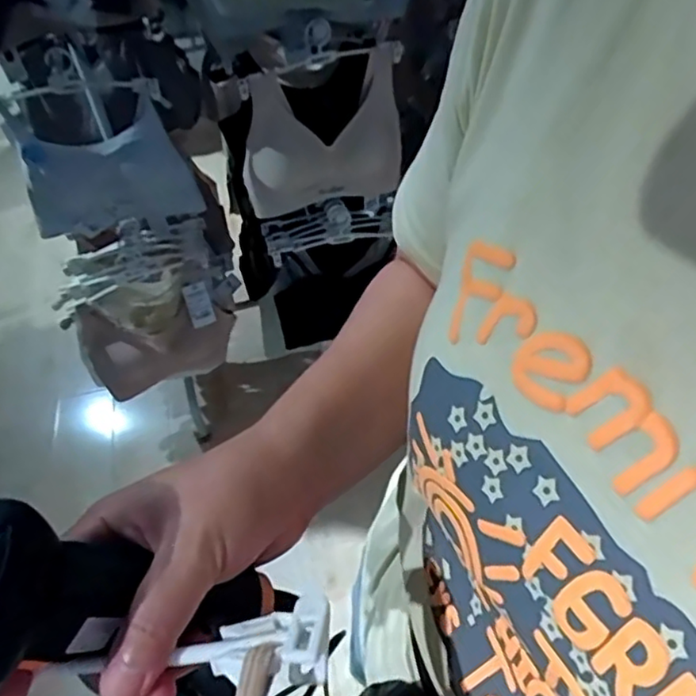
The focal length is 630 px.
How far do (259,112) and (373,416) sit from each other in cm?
84.1

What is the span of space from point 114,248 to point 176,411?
2.339 feet

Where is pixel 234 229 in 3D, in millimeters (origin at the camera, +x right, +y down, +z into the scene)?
(-330, -344, 1844)

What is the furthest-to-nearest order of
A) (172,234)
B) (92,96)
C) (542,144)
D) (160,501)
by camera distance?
(172,234)
(92,96)
(160,501)
(542,144)

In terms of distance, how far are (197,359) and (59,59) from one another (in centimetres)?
60.9

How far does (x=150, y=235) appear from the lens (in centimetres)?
128.0

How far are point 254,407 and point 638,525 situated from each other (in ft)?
5.493

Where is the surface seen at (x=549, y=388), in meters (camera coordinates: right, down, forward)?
(0.064, 0.013, 0.203)

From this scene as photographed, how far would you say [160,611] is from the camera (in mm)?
229

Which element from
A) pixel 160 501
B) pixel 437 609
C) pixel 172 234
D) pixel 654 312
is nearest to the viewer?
pixel 654 312

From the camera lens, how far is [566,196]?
203mm

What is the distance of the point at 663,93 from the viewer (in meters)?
0.181

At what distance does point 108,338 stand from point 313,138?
581mm

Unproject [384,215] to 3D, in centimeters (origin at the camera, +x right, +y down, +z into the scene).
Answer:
(7.5, -27.2, 129.9)

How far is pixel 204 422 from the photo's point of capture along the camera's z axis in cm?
173.4

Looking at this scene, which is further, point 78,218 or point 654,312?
point 78,218

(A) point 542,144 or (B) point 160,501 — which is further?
(B) point 160,501

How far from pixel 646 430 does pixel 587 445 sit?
18 mm

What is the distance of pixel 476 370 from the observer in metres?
0.223

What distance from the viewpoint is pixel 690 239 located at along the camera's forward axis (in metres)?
0.174

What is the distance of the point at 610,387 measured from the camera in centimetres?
19.0

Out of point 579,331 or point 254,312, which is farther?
point 254,312

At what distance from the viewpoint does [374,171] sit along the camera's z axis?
1.179m
